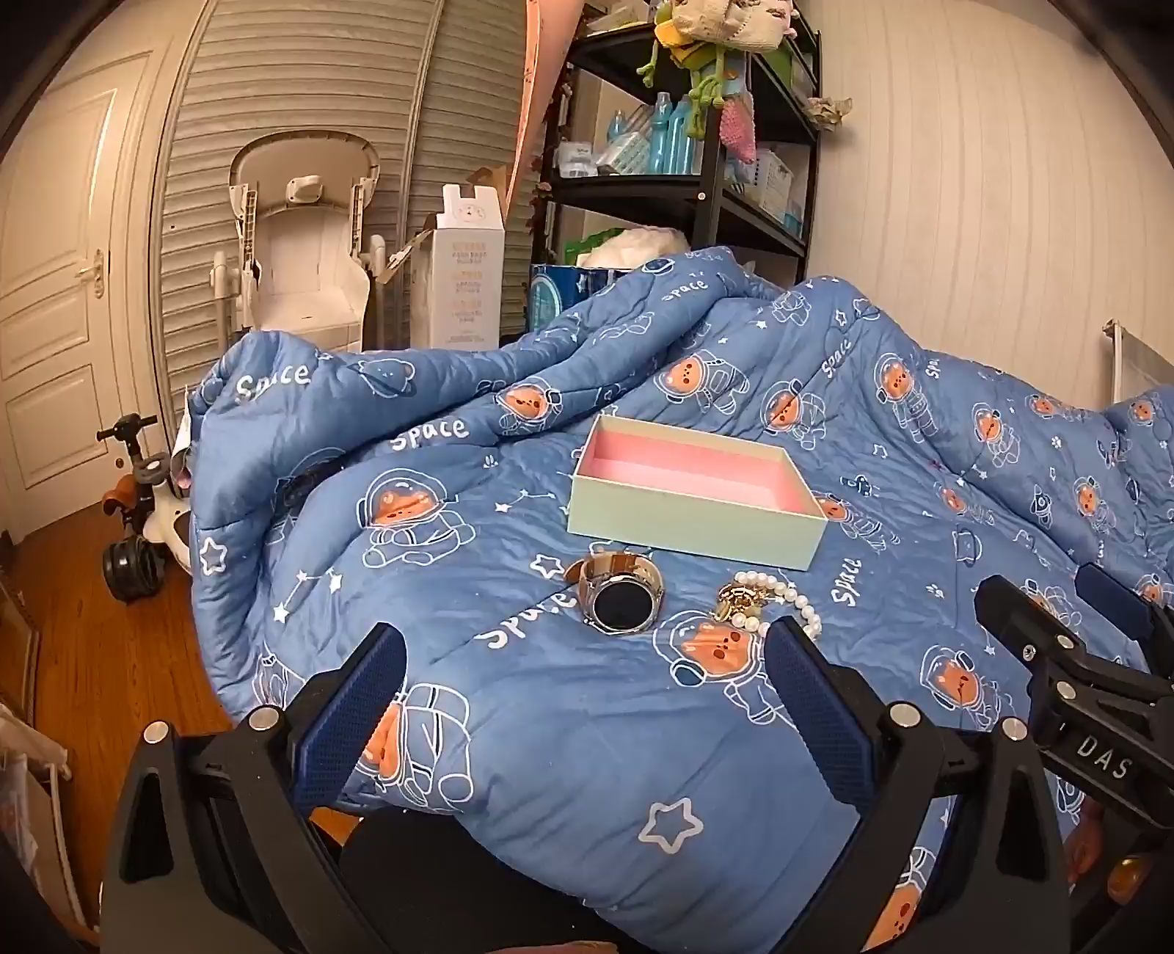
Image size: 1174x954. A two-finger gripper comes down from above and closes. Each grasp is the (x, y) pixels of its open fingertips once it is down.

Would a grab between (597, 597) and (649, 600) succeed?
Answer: No

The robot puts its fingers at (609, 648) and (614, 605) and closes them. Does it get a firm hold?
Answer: No

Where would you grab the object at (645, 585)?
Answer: [[555, 591], [688, 605]]

